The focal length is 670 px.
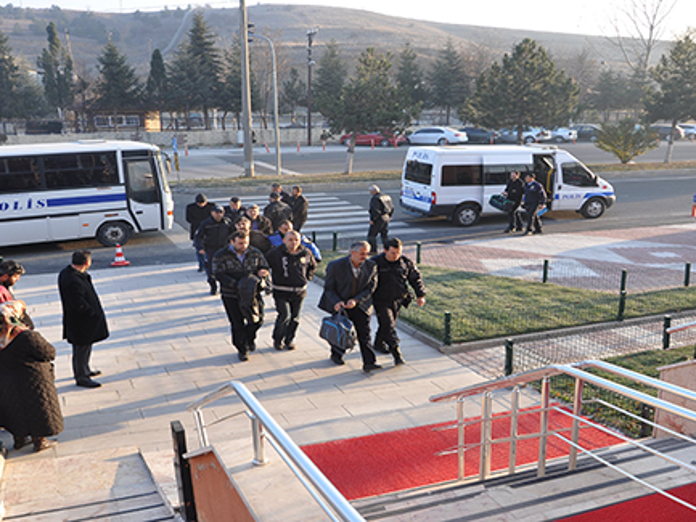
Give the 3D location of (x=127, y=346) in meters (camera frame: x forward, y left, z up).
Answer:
(9.92, 3.22, -1.25)

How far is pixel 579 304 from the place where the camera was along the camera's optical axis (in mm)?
11190

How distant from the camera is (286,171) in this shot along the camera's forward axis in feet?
108

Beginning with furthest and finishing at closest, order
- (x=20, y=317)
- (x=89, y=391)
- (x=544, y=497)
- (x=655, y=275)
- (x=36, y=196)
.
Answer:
(x=36, y=196) → (x=655, y=275) → (x=89, y=391) → (x=20, y=317) → (x=544, y=497)

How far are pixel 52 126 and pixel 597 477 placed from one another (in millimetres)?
50691

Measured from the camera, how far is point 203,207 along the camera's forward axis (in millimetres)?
13980

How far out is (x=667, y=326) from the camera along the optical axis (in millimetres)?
9235

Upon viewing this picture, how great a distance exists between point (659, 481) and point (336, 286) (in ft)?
15.1

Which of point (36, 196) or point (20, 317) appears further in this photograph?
point (36, 196)

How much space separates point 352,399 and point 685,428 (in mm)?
3588

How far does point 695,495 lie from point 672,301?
7.96 metres

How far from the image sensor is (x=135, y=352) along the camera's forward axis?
31.6 ft

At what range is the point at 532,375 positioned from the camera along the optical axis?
436 centimetres

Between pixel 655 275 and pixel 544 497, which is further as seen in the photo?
pixel 655 275

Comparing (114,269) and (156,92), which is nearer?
(114,269)

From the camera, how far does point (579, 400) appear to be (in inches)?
179

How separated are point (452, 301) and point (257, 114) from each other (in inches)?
2487

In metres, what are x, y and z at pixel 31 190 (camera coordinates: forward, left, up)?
(16.50, 7.67, 1.72)

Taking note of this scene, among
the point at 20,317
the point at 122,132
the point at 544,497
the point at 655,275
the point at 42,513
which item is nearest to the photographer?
the point at 544,497

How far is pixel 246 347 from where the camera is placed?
30.7 ft

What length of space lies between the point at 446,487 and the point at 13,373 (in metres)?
4.25

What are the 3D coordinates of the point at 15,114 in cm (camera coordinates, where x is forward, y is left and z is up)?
(5679, 2771, 1220)

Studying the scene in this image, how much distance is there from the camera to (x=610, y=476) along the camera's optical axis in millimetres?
4577
